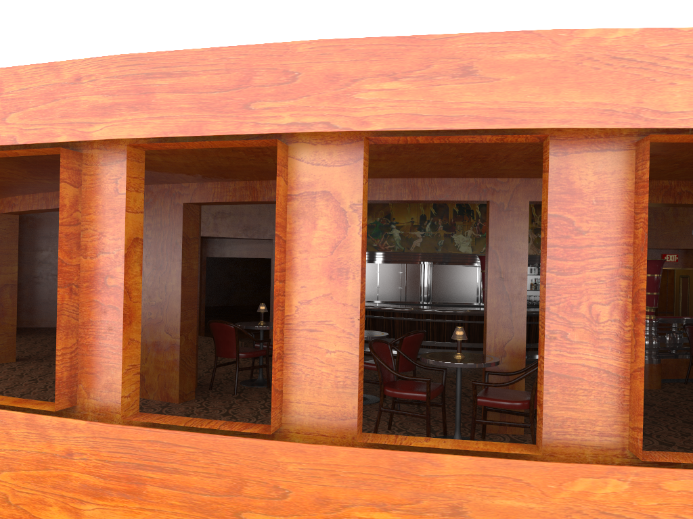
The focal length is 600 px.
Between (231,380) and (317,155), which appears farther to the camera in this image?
(231,380)

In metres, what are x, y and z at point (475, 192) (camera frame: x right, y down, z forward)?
(1.14, -0.67, 5.31)

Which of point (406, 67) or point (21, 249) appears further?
point (21, 249)

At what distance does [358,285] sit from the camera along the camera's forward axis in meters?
2.99

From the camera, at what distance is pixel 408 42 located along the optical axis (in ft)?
8.97

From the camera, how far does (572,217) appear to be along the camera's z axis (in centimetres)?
283

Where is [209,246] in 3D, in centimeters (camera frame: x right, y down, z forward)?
(-338, -53, 1480)

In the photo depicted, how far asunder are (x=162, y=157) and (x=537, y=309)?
9.41m

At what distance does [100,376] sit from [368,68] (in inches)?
87.0

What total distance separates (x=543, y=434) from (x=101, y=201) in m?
2.64

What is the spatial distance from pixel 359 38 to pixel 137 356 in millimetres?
2012

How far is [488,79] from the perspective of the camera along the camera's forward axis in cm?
267

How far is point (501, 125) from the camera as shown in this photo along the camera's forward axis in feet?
8.73

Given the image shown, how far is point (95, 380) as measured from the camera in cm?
337

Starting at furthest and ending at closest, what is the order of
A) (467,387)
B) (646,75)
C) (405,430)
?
(467,387)
(405,430)
(646,75)

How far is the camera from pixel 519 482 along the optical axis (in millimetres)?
2646

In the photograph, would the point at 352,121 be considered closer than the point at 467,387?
Yes

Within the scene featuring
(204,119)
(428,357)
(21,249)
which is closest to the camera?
(204,119)

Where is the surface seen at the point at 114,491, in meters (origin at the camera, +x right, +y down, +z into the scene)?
(-1.19, 1.15, 3.07)

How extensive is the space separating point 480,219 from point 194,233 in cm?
984

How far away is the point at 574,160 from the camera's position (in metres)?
2.83

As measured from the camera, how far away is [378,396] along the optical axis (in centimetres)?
669

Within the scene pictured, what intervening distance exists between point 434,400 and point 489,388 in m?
1.64
